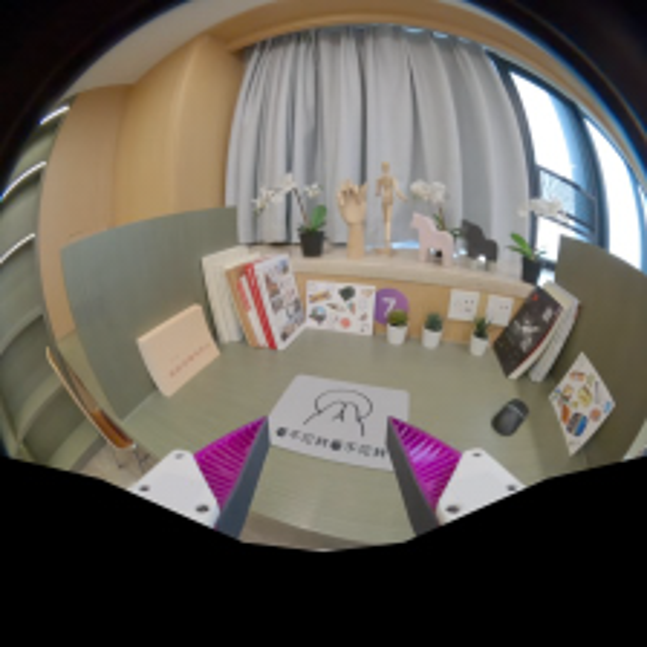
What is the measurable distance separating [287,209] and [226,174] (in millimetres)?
425

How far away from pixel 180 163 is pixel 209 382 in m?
0.888

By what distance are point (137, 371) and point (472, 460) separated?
24.01 inches

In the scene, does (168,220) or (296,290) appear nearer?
(168,220)

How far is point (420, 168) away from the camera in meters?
0.872

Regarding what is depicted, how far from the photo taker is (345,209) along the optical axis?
686mm

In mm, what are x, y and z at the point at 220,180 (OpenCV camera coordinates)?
(-503, -693, 1016)

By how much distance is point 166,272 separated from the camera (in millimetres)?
510

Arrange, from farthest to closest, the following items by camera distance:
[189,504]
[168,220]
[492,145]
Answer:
[492,145], [168,220], [189,504]

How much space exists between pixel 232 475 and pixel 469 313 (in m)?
0.712

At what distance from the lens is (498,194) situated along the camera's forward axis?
72.5 cm

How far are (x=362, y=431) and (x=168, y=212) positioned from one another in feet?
3.323

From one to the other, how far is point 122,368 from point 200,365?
220 mm

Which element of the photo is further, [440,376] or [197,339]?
[197,339]

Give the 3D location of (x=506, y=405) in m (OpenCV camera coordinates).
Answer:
(0.363, 0.165, 0.382)

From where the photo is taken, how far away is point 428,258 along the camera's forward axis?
28.37 inches

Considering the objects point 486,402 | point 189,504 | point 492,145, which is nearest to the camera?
point 189,504

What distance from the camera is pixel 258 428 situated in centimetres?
13.7

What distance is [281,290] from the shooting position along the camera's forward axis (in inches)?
27.20

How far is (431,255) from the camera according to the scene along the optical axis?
2.673 feet

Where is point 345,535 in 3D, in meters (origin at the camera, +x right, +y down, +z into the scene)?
(0.028, 0.282, 0.241)

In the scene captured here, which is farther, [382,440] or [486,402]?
[486,402]

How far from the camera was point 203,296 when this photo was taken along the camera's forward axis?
2.152ft
